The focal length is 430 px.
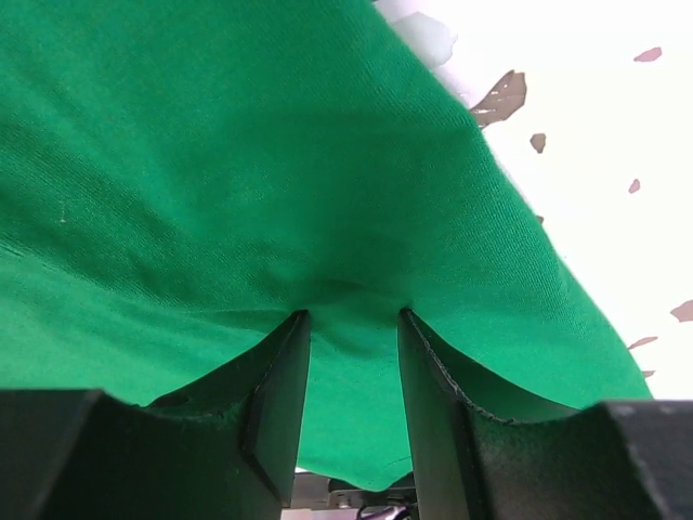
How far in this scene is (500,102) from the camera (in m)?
0.091

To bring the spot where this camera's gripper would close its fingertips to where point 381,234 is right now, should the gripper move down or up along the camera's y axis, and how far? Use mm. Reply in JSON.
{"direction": "up", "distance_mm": 26}

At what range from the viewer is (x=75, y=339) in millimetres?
148

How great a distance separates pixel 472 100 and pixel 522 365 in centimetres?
11.8

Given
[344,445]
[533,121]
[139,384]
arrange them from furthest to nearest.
1. [344,445]
2. [139,384]
3. [533,121]

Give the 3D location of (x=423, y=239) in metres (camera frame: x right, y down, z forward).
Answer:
(0.019, -0.007, 0.116)

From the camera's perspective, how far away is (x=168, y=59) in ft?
0.255

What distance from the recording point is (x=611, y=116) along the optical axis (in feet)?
0.311

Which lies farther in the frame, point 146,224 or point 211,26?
point 146,224

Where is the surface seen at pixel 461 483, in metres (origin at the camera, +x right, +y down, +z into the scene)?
(0.016, 0.032, 0.062)

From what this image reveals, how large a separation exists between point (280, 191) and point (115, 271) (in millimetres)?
56

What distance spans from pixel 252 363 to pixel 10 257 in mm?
80

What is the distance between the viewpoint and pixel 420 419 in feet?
0.314

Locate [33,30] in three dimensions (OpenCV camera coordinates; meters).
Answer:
(-0.055, -0.040, 0.072)

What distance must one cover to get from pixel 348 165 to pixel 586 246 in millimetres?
83

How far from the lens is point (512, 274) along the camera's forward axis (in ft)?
0.414

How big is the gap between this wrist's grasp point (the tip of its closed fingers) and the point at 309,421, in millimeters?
87

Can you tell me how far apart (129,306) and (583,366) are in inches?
6.77

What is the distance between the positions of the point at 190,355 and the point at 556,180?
138 millimetres

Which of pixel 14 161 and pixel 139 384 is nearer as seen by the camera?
pixel 14 161

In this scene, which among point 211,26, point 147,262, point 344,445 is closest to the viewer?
point 211,26

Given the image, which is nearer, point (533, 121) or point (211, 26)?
point (211, 26)

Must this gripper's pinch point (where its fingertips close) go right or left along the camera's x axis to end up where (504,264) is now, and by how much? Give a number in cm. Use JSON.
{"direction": "right", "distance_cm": 4.4}

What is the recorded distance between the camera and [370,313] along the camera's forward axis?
142 mm

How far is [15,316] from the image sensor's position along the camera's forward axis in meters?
0.136

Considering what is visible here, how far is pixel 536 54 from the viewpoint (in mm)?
83

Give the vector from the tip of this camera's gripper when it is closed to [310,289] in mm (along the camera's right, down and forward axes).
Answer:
(-12, -11, -19)
